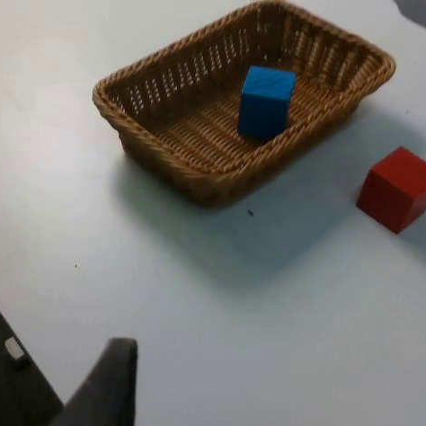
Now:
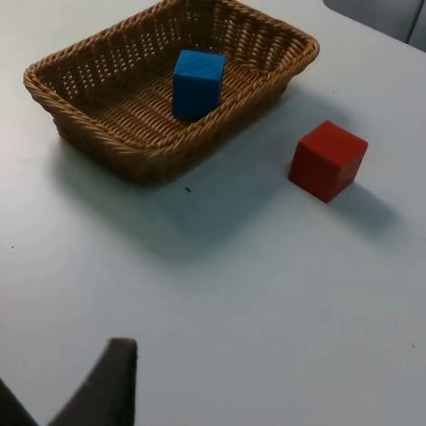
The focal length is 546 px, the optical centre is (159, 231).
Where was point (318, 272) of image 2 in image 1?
[385, 308]
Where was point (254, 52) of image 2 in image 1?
[325, 67]
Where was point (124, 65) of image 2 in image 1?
[191, 79]
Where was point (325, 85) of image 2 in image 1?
[399, 105]
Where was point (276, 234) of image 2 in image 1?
[341, 264]
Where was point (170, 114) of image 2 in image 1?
[235, 132]
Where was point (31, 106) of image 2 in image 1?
[98, 121]
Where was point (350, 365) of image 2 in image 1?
[415, 411]
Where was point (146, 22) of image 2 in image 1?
[215, 34]
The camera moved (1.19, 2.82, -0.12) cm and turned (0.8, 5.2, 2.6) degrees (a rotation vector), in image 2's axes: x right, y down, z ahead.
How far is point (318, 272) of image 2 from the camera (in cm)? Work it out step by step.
Same point in image 1: (385, 308)
Lens distortion: small
With the camera's turn undone = (385, 308) rotated by (-0.8, -5.2, -2.6) degrees = (333, 304)
Parallax in y = 304 - 272 = 32 px
Pixels from centre = 304 - 231 = 73 px
Depth = (focal length · move down - pixels from centre · move ahead) / parallax = (546 · 2.82 - 73 · (-0.12)) / 32 = (1539.72 - (-8.76)) / 32 = 1548.48 / 32 = 48.4 cm
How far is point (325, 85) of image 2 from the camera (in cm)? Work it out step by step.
Same point in image 1: (399, 105)
Lens distortion: small
With the camera's turn undone = (399, 105) rotated by (-0.8, -5.2, -2.6) degrees = (336, 108)
Parallax in y = 108 - 85 = 23 px
Pixels from centre = 108 - 231 = -123 px
Depth = (focal length · move down - pixels from centre · move ahead) / parallax = (546 · 2.82 - (-123) · (-0.12)) / 23 = (1539.72 - 14.76) / 23 = 1524.96 / 23 = 66.3 cm
